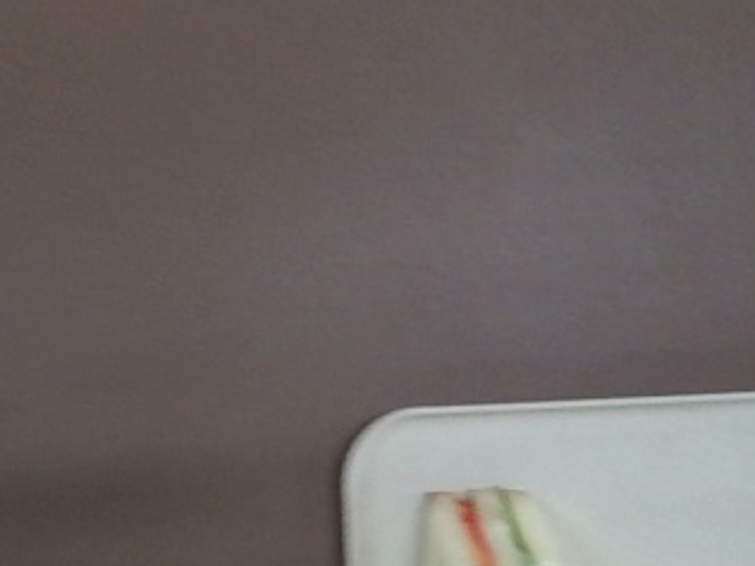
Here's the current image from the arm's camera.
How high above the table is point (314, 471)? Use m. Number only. 0.000
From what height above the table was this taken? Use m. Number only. 0.420
